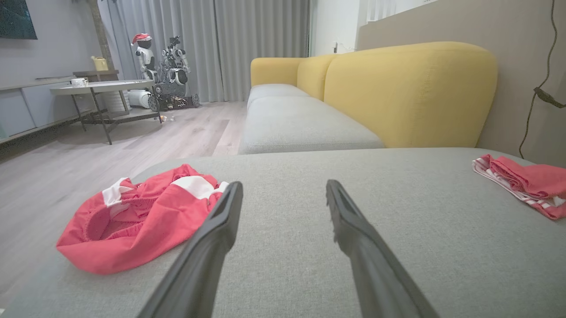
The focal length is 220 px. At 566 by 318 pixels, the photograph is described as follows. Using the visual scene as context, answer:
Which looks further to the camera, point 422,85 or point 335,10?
point 335,10

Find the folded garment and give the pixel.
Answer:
(526, 183)

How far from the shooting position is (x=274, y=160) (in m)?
0.529

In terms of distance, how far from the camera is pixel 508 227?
319 mm

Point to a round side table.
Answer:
(101, 88)

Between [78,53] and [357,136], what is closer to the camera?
[357,136]

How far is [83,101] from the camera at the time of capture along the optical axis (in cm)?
214.7

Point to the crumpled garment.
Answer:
(132, 223)

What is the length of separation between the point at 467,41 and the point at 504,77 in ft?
0.798

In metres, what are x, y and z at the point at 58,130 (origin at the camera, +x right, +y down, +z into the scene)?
(-2.305, -0.395, 2.132)

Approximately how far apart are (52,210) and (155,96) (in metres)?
2.254

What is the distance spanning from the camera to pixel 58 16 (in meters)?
2.119

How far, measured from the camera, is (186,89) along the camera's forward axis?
3543 mm

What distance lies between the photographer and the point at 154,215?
287 millimetres

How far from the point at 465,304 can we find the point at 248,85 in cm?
387.7

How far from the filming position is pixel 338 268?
26.6cm

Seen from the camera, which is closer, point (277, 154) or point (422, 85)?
point (277, 154)

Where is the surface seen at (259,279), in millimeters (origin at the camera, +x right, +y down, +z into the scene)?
(-26, 133, 255)

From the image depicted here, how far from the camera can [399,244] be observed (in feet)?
0.966

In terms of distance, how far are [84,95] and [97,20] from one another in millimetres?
1163
